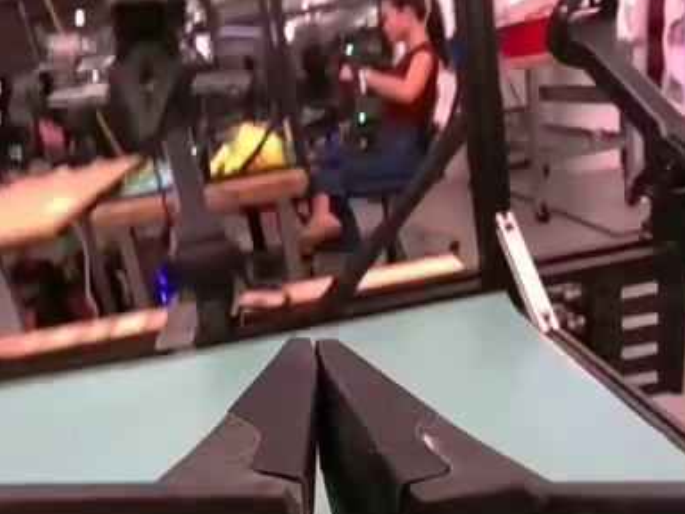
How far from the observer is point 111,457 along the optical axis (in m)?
0.559

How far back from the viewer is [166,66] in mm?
460

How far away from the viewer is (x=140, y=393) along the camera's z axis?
26.70 inches

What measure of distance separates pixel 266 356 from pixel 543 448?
1.155ft

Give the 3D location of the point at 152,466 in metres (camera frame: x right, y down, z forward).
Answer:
(-0.186, 0.205, 0.541)

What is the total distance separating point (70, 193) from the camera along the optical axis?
204.6 cm

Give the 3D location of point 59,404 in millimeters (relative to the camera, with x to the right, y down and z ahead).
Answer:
(-353, 184, 675)

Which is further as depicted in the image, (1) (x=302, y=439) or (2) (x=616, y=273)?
(2) (x=616, y=273)

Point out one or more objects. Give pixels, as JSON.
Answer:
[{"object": "seated person", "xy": [391, 93]}]

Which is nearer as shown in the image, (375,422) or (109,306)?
(375,422)

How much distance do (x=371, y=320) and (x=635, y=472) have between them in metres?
0.377

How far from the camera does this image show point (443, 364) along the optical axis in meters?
0.657

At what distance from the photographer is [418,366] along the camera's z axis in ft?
2.158

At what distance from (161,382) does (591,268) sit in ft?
1.754

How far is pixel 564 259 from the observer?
0.739 m

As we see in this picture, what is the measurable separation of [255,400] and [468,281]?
29.66 inches

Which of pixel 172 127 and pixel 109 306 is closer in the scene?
pixel 172 127

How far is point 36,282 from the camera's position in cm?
220.8
